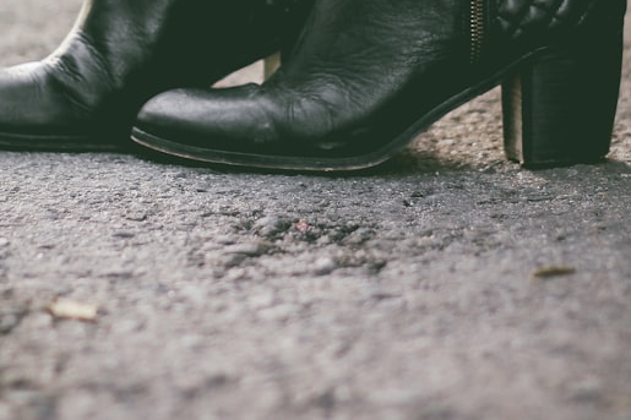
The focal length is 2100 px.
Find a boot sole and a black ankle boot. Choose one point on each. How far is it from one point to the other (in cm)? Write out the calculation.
Boot sole: pixel (377, 152), depth ≈ 105.6 cm
Black ankle boot: pixel (438, 15), depth ≈ 105.4 cm
Offset in the image plane ≈ 7.5 cm
Depth offset = 105.6 - 105.4 = 0.2 cm
Distance = sqrt(offset in the image plane^2 + depth offset^2) = sqrt(7.5^2 + 0.2^2) = 7.5 cm
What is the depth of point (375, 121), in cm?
105.2
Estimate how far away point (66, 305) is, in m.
0.913
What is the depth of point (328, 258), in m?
0.958
